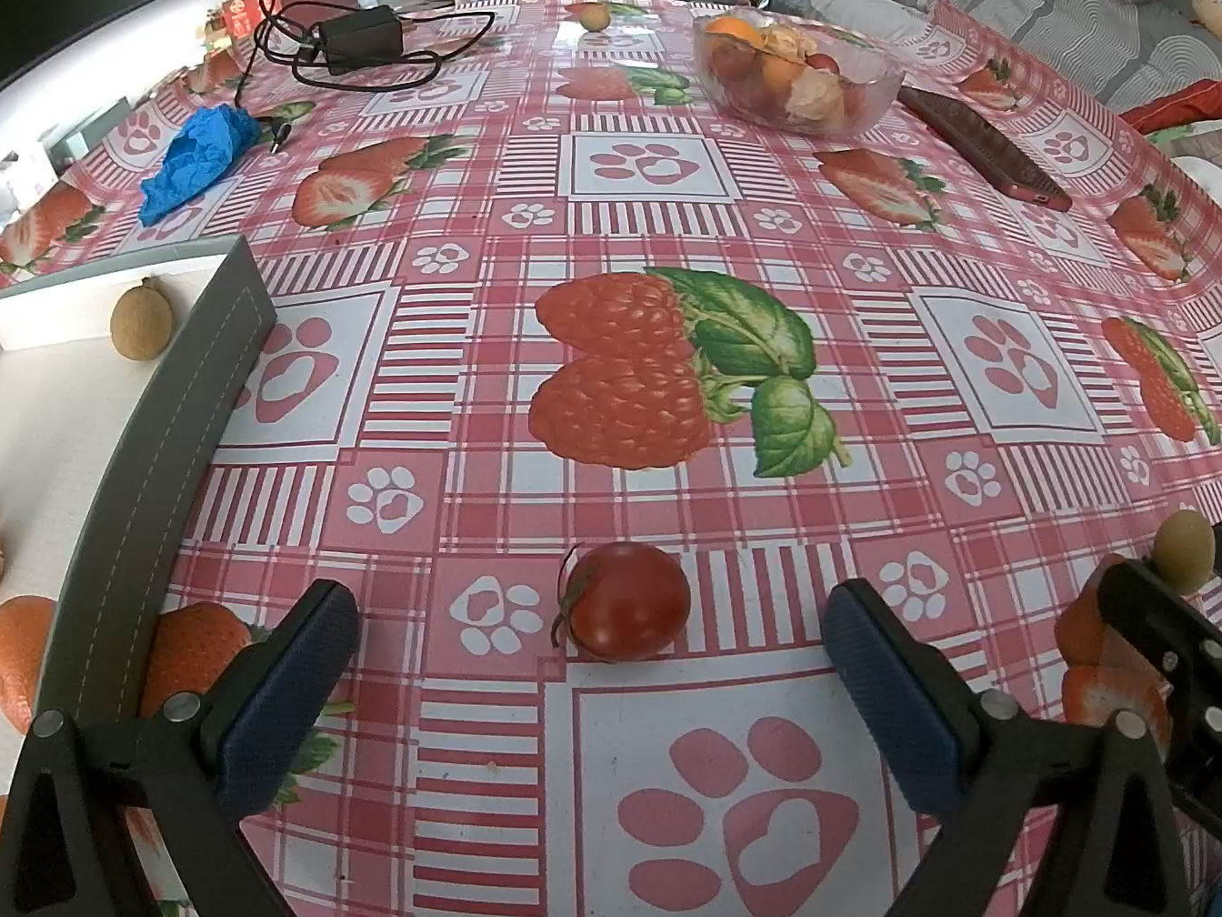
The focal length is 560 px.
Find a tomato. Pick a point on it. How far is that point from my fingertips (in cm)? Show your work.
Where the fingertips would meet: at (587, 572), depth ≈ 13.1 cm
Tomato: at (626, 601), depth ≈ 9.8 cm
Forward = object depth − fingertip depth = 9.8 − 13.1 = -3.3 cm
Right of the fingertips ≈ 0.7 cm
Down from the fingertips ≈ -0.3 cm
Straight-line distance = √(forward² + right² + down²) = √((-3.3)² + 0.7² + (-0.3)²) = 3.4 cm
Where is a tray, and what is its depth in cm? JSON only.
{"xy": [115, 474], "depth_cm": 9.1}
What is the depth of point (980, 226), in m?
0.218
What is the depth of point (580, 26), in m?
0.407
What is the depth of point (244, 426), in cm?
14.2
